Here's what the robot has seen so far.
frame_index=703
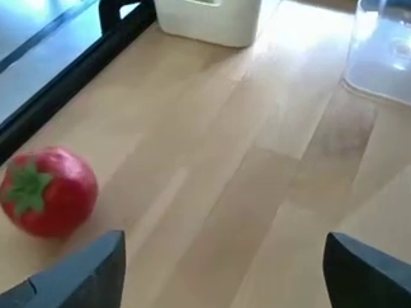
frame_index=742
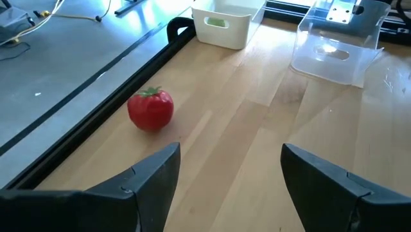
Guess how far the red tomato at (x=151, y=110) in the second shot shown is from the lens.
Somewhere near 0.296 m.

